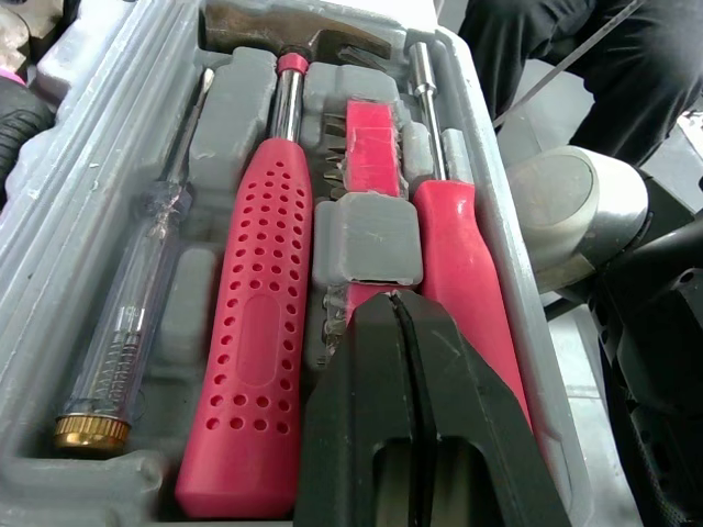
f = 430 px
How far is pixel (369, 160) from me, looking through this camera? -> approximately 0.132 m
Locate the hammer with one point. -> (259, 331)
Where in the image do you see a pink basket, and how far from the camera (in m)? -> I can't tell, because I don't see any pink basket.
Give a pixel on a bit holder, and its distance along the optical axis in m. -> (369, 236), 0.111 m
